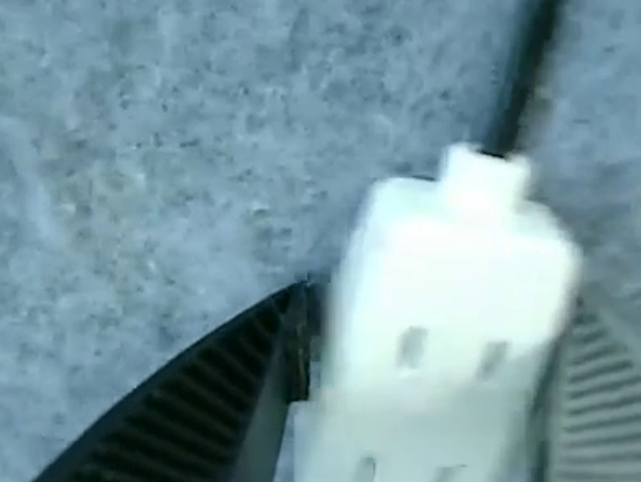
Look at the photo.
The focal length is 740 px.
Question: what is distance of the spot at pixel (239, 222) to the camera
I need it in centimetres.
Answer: 11.1 centimetres

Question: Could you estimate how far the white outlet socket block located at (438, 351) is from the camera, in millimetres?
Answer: 103 millimetres

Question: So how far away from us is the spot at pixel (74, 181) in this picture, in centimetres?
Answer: 10.9 centimetres

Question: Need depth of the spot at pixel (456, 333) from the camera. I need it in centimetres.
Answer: 10.1 centimetres

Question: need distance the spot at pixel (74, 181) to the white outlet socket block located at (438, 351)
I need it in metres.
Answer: 0.057 metres

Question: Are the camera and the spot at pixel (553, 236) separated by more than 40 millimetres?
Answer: yes

